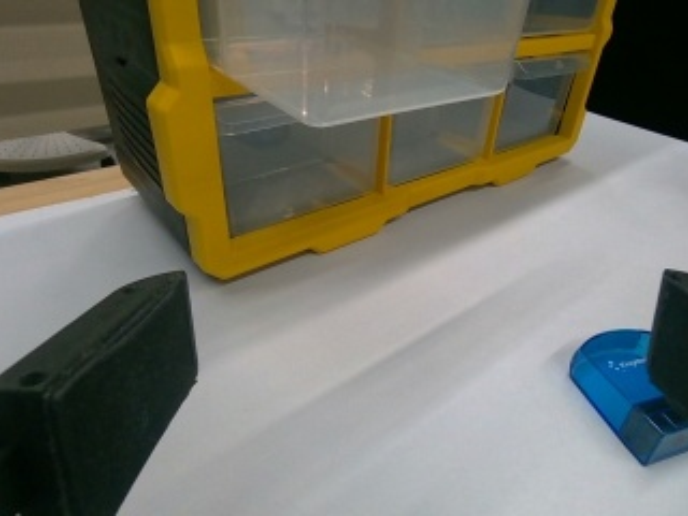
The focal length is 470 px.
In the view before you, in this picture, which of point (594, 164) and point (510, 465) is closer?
point (510, 465)

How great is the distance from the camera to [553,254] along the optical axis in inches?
12.67

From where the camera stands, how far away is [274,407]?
0.693 feet

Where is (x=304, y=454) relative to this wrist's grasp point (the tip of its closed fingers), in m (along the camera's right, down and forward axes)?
(-0.032, 0.073, 0.079)

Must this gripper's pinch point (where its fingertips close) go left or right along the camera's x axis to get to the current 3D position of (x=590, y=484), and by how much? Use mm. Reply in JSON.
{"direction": "right", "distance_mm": 83}

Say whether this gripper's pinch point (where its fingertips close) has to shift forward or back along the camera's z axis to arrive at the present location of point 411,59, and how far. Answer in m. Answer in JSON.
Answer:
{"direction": "forward", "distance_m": 0.074}

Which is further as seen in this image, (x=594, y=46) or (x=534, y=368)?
(x=594, y=46)

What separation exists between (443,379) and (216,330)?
0.121m

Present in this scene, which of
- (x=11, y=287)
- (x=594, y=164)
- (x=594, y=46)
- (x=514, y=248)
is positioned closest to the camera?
(x=11, y=287)

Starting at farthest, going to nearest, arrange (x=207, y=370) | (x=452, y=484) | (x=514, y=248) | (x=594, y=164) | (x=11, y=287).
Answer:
1. (x=594, y=164)
2. (x=514, y=248)
3. (x=11, y=287)
4. (x=207, y=370)
5. (x=452, y=484)

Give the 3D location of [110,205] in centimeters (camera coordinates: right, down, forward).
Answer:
(-17.3, -3.9, 35.6)

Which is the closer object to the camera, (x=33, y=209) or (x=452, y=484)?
(x=452, y=484)

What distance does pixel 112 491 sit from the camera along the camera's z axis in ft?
0.222

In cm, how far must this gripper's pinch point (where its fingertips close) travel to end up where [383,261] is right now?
19.6

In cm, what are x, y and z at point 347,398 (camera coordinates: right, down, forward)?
(0.2, 6.5, 21.6)

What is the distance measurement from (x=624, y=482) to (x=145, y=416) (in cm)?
19.3

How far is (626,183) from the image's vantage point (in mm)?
424

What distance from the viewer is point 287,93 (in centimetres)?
17.4

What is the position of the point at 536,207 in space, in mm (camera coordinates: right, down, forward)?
(161, -42, 380)

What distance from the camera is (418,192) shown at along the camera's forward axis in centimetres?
35.1

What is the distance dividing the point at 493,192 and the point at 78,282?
1.041 ft

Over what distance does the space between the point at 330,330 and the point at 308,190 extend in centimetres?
9.6

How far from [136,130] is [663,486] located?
31.2 centimetres

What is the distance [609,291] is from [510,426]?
5.42 inches

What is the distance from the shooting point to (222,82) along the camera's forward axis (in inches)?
8.52

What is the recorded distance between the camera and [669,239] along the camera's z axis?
0.343 meters

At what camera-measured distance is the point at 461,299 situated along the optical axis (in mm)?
277
